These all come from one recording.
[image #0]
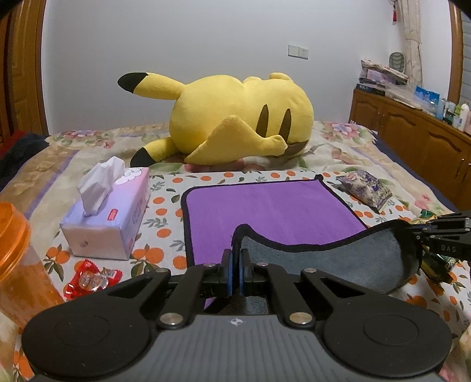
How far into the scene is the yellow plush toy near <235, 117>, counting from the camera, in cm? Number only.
40.9
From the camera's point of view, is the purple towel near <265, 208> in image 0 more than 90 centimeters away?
No.
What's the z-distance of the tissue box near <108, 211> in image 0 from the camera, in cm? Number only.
23.0
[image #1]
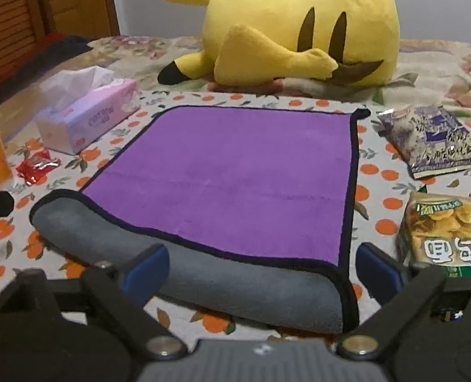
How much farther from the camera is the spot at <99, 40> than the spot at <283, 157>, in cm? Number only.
59.0
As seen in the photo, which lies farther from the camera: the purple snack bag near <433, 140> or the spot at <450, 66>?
spot at <450, 66>
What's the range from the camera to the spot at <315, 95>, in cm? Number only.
58.1
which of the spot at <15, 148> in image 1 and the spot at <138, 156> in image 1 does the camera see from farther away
spot at <15, 148> in image 1
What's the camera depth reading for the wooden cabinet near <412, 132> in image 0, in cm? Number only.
105.0
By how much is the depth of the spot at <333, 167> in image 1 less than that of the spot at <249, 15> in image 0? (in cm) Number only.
76.2
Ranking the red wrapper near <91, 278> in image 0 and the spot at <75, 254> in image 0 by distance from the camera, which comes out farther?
spot at <75, 254> in image 0
